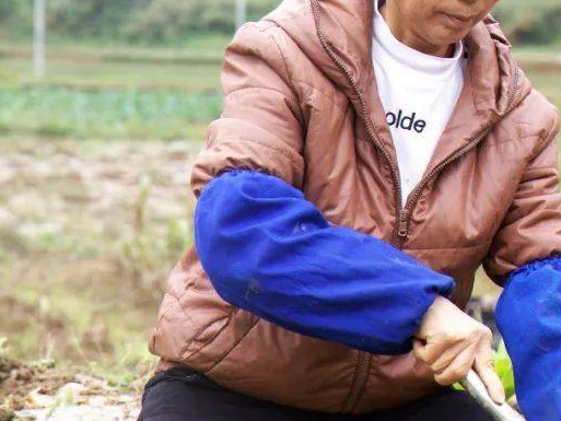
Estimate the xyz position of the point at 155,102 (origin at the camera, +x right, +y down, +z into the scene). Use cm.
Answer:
(-161, -141, 1766)

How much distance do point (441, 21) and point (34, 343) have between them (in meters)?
3.04

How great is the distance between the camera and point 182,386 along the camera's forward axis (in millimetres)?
2411

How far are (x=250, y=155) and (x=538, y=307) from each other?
0.55 meters

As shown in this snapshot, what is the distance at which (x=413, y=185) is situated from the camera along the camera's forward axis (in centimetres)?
234

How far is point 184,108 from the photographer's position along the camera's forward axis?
16962mm

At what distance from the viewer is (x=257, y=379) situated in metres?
2.30

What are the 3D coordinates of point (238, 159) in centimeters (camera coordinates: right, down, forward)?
(-7, -8, 217)

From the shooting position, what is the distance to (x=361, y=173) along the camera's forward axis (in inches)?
91.4

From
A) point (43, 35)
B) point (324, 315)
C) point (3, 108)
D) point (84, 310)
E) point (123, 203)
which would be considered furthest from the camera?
point (43, 35)

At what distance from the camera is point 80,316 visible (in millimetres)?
5565

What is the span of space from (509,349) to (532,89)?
0.51m

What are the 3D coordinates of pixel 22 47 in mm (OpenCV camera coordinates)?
(-5421, -3431, 28884)

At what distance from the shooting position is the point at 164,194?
9157 mm

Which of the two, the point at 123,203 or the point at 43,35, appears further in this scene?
the point at 43,35

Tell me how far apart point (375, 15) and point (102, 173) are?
7.56 meters

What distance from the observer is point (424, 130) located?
7.89ft

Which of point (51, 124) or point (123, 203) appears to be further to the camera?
point (51, 124)

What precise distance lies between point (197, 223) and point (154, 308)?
365 centimetres

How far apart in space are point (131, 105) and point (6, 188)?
815 centimetres

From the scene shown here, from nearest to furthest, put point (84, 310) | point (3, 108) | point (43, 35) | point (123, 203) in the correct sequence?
point (84, 310) → point (123, 203) → point (3, 108) → point (43, 35)

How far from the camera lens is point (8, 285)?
6.18 metres

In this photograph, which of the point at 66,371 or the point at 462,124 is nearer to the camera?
the point at 462,124
